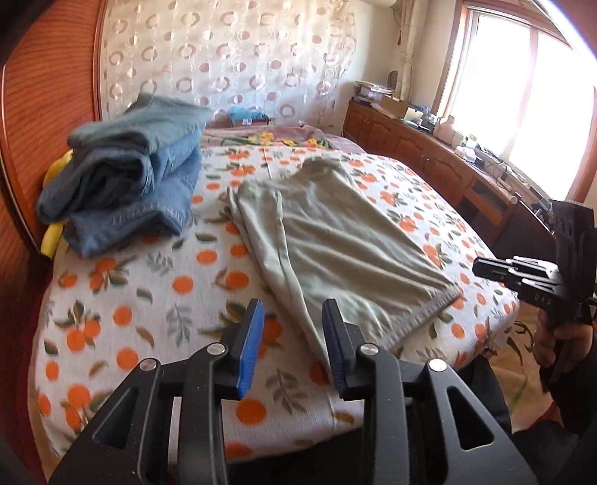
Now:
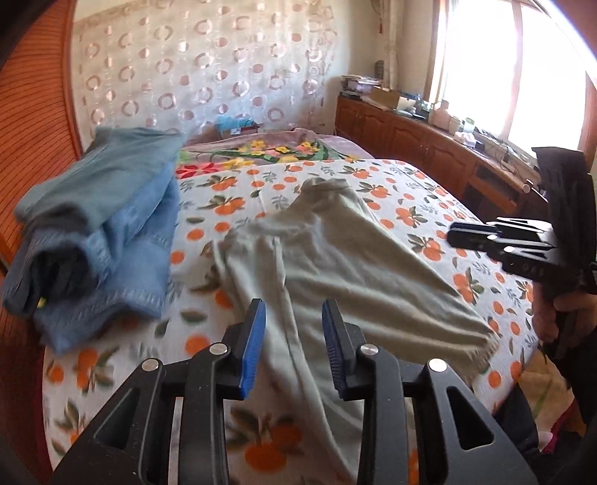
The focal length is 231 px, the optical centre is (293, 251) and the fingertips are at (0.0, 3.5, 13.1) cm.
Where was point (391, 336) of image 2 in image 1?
[360, 266]
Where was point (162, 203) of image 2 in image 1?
[189, 158]
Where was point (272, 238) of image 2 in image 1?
[276, 192]
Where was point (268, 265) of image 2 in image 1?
[270, 207]
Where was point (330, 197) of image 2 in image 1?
[325, 171]
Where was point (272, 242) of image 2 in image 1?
[275, 194]
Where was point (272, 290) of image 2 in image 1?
[272, 224]
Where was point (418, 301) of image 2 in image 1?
[387, 249]
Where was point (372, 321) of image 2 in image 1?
[346, 253]
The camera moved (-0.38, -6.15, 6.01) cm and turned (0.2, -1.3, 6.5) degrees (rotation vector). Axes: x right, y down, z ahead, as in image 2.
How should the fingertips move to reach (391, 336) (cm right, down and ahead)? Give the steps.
Match in image 1: (360, 266)
Lens distortion: too large to triangulate
Estimated depth ~ 16.8 cm
Right of the camera ~ 8.1 cm
Down from the camera ~ 7.0 cm
Offset = (right, down, depth) - fingertips = (8.1, 7.0, 16.8) - (0.0, 3.5, 13.1) = (8.1, 3.5, 3.7) cm
Between the fingers? no
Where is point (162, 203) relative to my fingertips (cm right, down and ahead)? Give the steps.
Match in image 1: (189, 158)
Lens distortion: too large to triangulate
Estimated depth ~ 24.6 cm
Right of the camera ~ -16.0 cm
Down from the camera ~ -5.9 cm
Offset = (right, down, depth) - fingertips = (-16.0, -5.9, 24.6) - (0.0, 3.5, 13.1) = (-16.0, -9.4, 11.5) cm
Between the fingers? no
